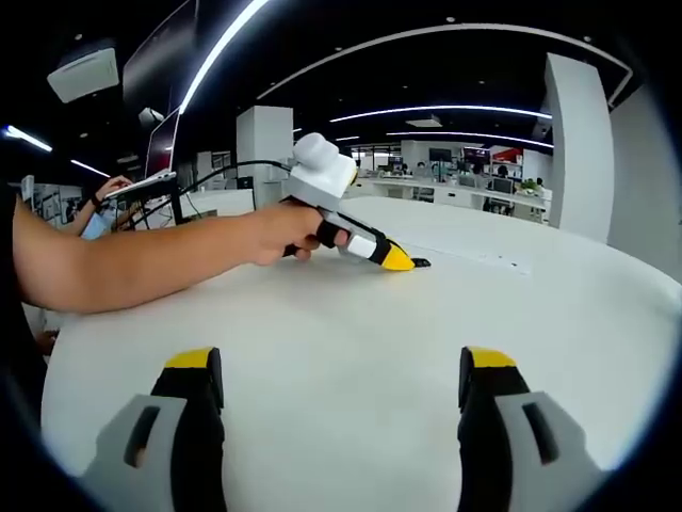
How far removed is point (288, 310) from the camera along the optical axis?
0.211m

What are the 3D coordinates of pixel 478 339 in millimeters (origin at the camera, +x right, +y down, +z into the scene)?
(118, 74, 154)

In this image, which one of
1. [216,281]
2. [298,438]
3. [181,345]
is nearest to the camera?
[298,438]

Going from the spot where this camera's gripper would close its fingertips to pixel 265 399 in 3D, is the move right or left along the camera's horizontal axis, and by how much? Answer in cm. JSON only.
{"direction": "left", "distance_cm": 5.9}

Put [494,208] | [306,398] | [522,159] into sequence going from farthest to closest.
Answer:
[522,159], [494,208], [306,398]

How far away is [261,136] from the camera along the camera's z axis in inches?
158.85

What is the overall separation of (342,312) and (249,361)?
0.098m

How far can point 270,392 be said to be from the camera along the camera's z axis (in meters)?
0.122

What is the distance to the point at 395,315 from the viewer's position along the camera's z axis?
0.200 metres

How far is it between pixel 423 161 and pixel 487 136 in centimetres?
201.3

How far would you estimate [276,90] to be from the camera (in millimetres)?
3361

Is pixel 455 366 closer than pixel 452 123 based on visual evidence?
Yes

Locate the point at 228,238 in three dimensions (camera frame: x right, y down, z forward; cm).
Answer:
(-12.1, -1.6, 22.3)

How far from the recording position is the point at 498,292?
0.711 feet

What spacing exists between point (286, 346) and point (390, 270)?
0.174m

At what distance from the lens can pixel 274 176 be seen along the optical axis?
4058 mm

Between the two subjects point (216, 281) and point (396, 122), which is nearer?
point (216, 281)

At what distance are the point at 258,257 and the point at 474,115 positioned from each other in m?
5.684

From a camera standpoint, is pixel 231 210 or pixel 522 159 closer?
pixel 231 210

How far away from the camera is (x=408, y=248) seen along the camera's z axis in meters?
0.368

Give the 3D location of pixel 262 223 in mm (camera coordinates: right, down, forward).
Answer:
(-83, -31, 229)

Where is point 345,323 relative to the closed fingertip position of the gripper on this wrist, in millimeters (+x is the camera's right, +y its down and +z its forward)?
(-6, 8, 65)

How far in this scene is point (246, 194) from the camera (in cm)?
197.1

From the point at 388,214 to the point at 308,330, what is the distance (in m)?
0.507

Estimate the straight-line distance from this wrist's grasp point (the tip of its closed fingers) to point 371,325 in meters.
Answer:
0.063

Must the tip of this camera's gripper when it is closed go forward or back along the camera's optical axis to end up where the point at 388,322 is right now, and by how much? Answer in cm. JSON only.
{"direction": "forward", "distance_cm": 6.3}

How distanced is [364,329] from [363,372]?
0.160 ft
